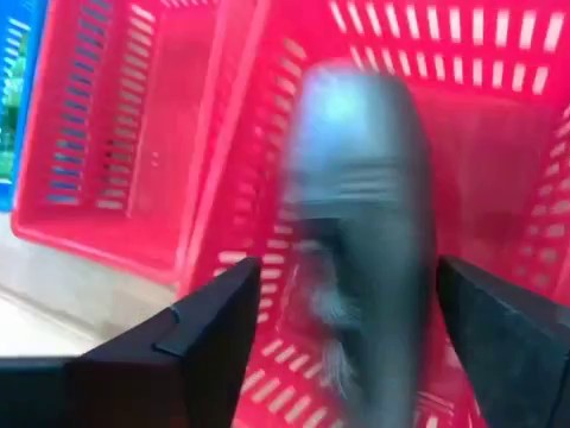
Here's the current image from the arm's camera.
What is the Euclidean distance between the blurred grey tube located at [358, 178] and point [235, 170]?
A) 5 cm
B) 11 cm
C) 24 cm
A)
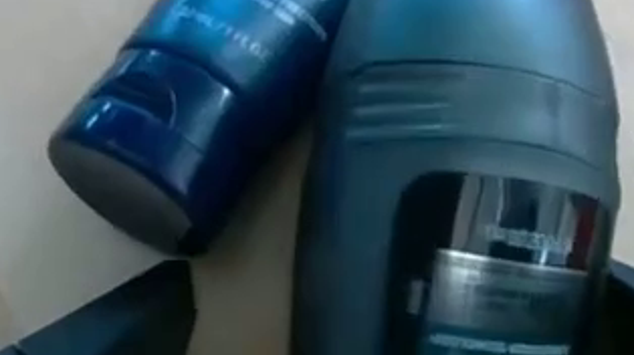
What is the Euclidean distance between point [493, 353] and point [497, 97]?
3 cm
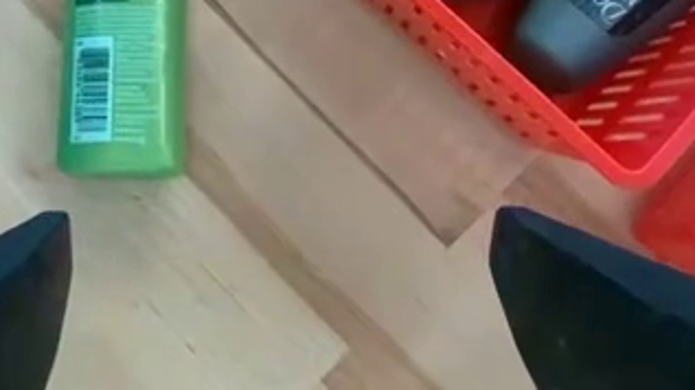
What is the Euclidean distance between point [408, 202] and the green bottle located at [128, 47]?
A) 10 cm
B) 4 cm
C) 6 cm
A)
